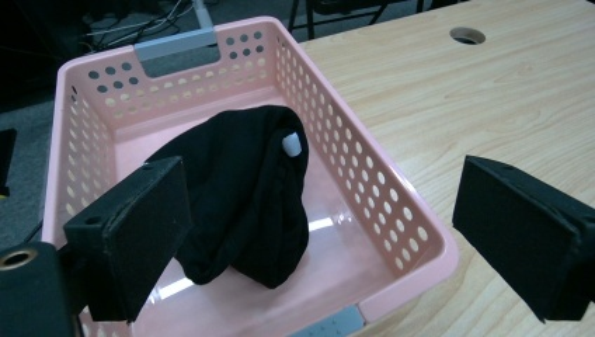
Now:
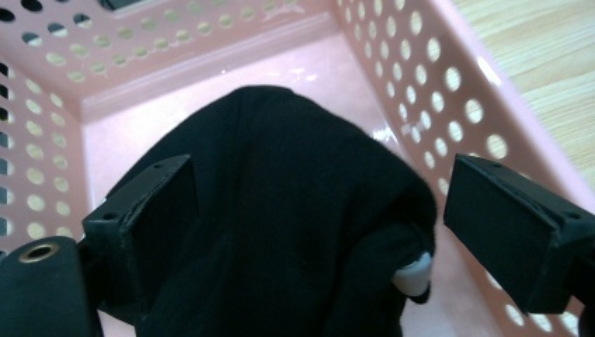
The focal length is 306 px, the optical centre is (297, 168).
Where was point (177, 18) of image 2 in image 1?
[186, 84]
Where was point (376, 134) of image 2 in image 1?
hidden
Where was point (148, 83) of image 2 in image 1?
[160, 122]
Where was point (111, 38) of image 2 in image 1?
[145, 92]
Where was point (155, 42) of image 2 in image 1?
[170, 97]
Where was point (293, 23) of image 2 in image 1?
[253, 92]
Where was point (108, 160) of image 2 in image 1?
[131, 163]
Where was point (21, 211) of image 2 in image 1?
[91, 172]
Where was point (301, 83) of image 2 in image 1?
hidden
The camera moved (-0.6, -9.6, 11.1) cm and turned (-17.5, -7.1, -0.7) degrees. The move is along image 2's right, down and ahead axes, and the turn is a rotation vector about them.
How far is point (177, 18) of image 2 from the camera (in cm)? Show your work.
In image 1: (186, 84)
Lens distortion: small
Without the rotation = (186, 84) rotated by (17.5, 7.1, 0.7) degrees = (217, -25)
Parallax in y = -25 − 18 = -43 px
Pixels from centre = -25 − 168 = -193 px
Depth = (focal length × move down − pixels from centre × move ahead) / parallax = (306 × (-9.6) − (-193) × 11.1) / (-43) = (-2937.6 − (-2142.3)) / (-43) = -795.3 / (-43) = 18.5 cm
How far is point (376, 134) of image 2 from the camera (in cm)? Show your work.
In image 1: hidden, so can't triangulate
Depth by eye ≈ 18.3 cm
